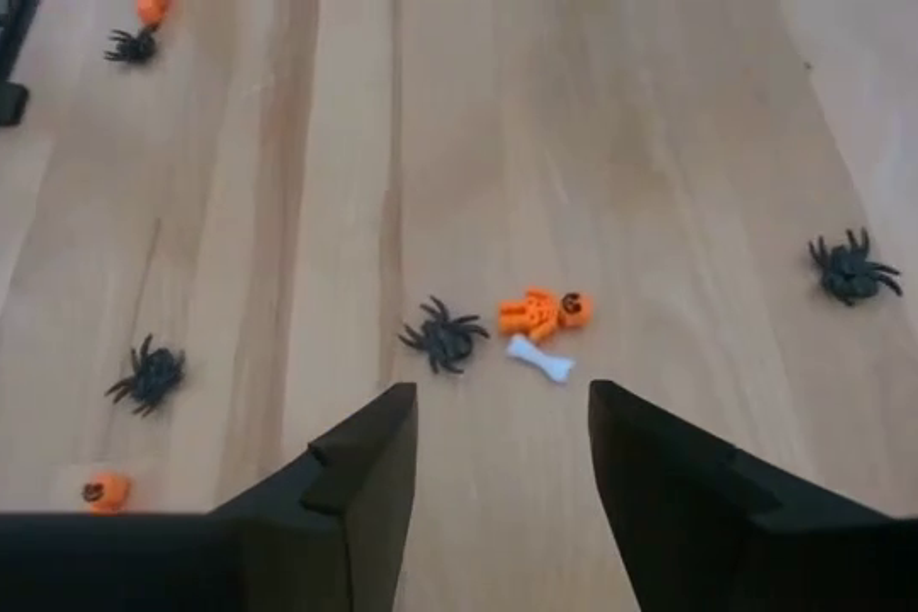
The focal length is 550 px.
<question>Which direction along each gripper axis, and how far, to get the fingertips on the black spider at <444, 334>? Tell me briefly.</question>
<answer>Go 1.2 cm left, 3.4 cm down and 11.2 cm forward.</answer>
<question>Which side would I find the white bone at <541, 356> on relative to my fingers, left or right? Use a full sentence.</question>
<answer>The lateral correction needed for the white bone at <541, 356> is to the right.</answer>
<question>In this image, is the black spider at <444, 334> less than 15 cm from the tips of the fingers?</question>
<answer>yes</answer>
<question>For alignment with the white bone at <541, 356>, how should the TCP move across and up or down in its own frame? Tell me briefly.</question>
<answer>Go 2.7 cm right and 3.9 cm down.</answer>
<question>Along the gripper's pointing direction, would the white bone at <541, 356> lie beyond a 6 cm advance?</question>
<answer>yes</answer>
